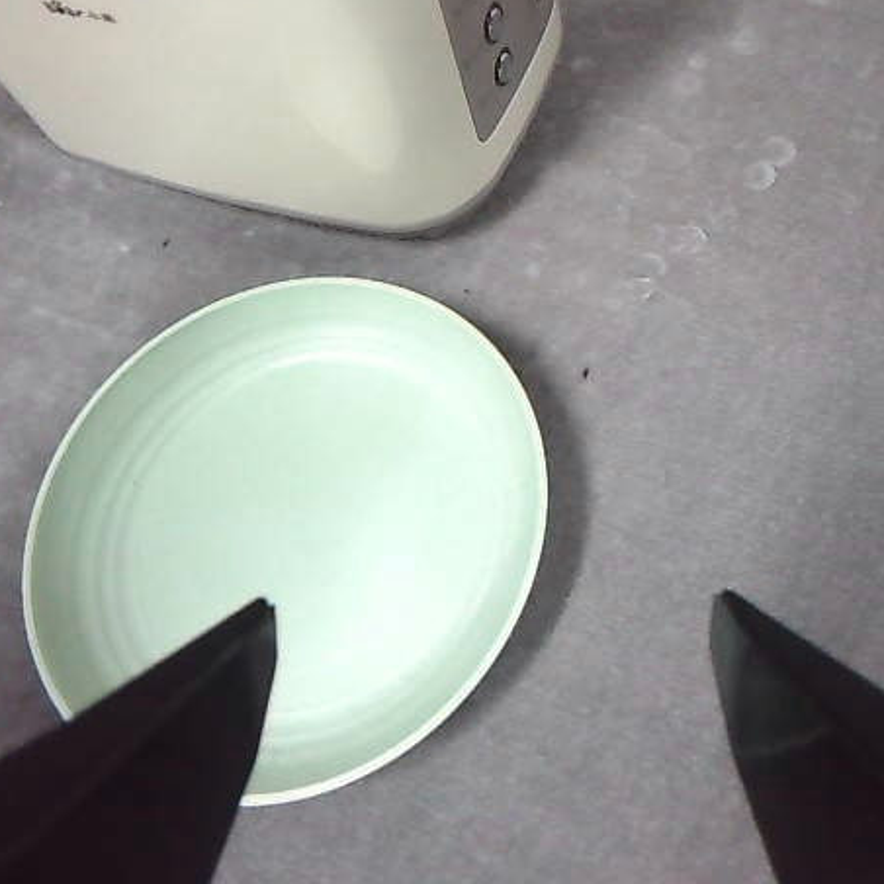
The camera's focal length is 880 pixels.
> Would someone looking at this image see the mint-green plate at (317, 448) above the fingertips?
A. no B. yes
B. yes
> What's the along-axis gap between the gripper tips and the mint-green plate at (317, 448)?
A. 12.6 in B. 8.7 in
B. 8.7 in
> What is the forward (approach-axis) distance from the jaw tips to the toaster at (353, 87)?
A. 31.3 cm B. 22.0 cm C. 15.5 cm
B. 22.0 cm
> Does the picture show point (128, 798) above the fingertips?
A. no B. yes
A. no
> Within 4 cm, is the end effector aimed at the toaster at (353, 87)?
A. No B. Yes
A. No
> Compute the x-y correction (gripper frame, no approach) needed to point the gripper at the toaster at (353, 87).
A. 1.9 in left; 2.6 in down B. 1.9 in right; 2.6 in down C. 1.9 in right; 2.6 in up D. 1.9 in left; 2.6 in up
D. 1.9 in left; 2.6 in up
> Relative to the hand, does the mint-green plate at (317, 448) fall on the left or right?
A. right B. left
B. left
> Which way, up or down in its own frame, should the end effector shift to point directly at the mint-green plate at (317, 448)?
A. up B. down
B. down
